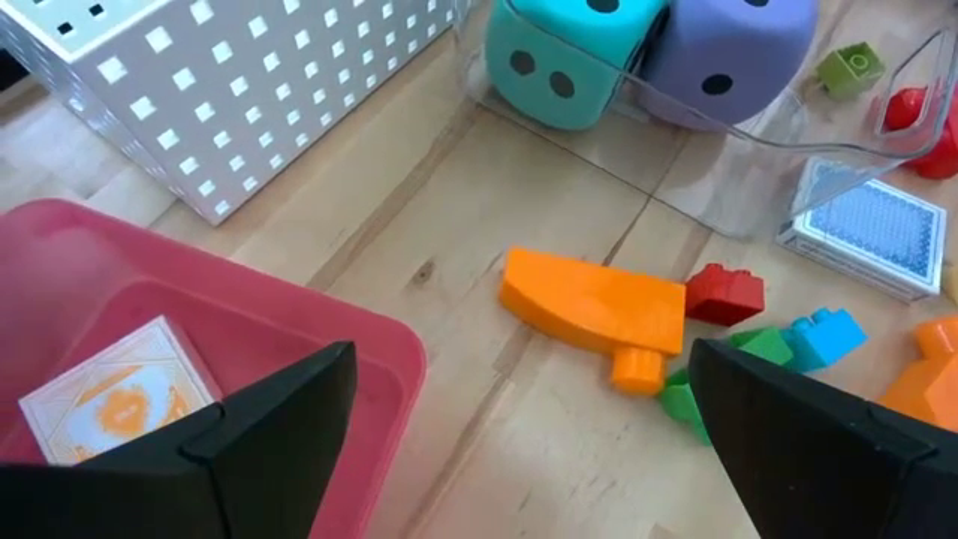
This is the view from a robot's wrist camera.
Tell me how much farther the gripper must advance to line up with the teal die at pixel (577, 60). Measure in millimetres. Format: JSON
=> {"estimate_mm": 187}
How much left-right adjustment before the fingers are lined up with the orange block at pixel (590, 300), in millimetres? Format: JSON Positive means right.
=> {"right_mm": 44}
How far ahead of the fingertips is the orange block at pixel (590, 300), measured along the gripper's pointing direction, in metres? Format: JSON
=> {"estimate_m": 0.131}
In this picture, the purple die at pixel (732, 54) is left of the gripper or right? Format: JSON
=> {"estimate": "right"}
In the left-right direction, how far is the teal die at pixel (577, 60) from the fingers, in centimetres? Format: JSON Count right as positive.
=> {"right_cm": 4.0}
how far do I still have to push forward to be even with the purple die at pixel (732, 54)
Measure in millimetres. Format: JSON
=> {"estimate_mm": 206}
